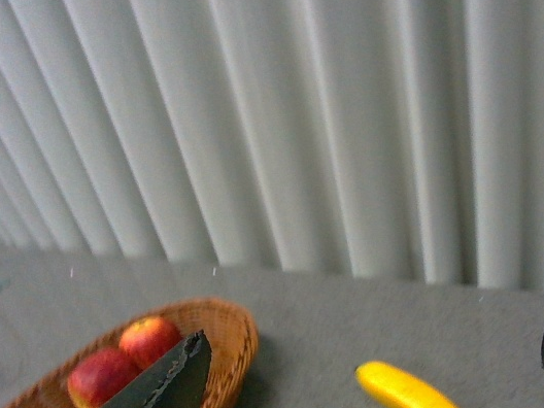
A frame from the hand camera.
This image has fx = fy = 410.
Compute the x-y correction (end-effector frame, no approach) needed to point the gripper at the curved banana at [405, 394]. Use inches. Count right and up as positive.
[2.5, -9.6]
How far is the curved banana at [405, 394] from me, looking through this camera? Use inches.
15.2
